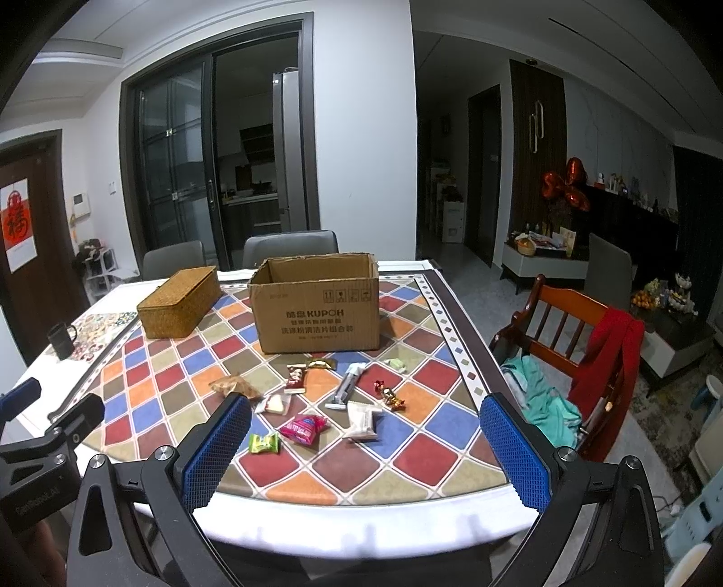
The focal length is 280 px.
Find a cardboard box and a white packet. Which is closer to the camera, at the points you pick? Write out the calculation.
Cardboard box: at (310, 304), depth ≈ 47.3 cm
White packet: at (360, 412), depth ≈ 36.8 cm
Depths: 36.8 < 47.3
Answer: white packet
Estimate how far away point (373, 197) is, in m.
1.562
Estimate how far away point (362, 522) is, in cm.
24.9
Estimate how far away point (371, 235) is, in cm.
168.2
